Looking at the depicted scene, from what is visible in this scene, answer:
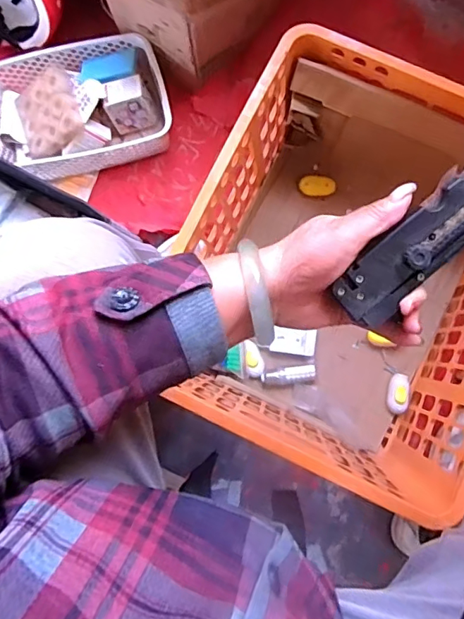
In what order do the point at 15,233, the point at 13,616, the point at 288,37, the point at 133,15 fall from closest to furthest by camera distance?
the point at 13,616 < the point at 288,37 < the point at 133,15 < the point at 15,233

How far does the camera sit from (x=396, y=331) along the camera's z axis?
13.56 inches

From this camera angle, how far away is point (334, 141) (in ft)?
2.532

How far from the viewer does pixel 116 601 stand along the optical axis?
247mm

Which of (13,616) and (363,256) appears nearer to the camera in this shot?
(13,616)

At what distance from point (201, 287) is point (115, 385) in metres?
0.079

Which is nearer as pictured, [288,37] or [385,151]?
[288,37]

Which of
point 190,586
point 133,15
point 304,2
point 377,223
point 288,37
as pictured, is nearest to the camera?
point 190,586

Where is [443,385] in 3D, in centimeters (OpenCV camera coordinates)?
(29.0, 10.1, 66.1)

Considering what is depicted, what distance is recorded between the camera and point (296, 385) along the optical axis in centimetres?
78.2

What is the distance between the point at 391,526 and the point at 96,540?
64.4 centimetres

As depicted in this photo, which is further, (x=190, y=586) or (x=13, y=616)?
(x=190, y=586)

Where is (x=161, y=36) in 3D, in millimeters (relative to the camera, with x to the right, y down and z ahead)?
(-110, -435, 748)

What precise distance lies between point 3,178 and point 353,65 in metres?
0.530

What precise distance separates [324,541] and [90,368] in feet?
2.022

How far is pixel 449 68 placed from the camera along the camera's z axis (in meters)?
0.889

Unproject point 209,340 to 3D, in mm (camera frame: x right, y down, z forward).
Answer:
(-14, 18, 319)

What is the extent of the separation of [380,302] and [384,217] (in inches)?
2.29

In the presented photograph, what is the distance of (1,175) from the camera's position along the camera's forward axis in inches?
29.32

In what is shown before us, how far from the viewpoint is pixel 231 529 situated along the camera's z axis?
0.333m

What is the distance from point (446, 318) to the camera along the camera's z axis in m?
0.750

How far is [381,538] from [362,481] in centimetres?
34.1

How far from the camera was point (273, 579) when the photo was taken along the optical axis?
0.302m
